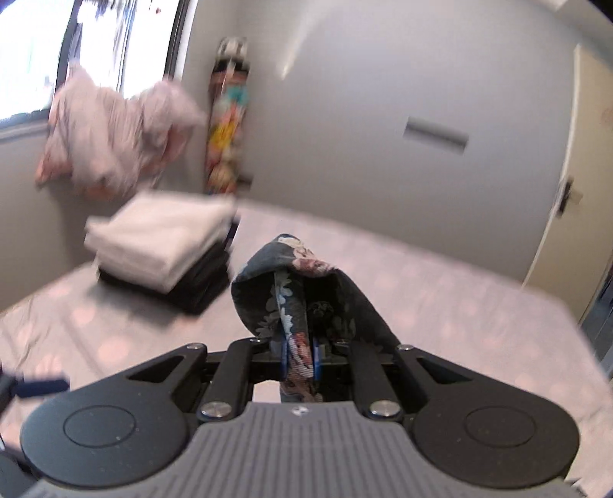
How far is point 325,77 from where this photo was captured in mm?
1600

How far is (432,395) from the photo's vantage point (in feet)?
0.19

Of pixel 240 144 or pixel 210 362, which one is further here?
pixel 240 144

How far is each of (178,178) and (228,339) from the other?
5.417ft

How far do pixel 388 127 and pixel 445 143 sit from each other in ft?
1.18

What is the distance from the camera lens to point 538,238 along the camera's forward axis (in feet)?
4.04

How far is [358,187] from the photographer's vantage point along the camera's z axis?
1758mm

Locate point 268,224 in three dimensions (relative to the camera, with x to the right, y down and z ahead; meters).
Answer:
(-0.118, -0.126, 1.096)

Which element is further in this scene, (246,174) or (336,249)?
(246,174)

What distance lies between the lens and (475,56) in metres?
1.11

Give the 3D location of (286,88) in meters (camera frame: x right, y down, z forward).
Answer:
(-0.091, -1.185, 1.758)

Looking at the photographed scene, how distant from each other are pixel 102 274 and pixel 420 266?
3.286ft

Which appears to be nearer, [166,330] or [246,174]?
[166,330]

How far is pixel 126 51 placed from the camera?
1118 millimetres

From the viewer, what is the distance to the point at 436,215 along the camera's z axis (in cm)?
156.8

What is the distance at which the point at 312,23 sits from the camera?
1482 mm

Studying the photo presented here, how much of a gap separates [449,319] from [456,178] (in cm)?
111.1

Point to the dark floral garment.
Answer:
(303, 291)
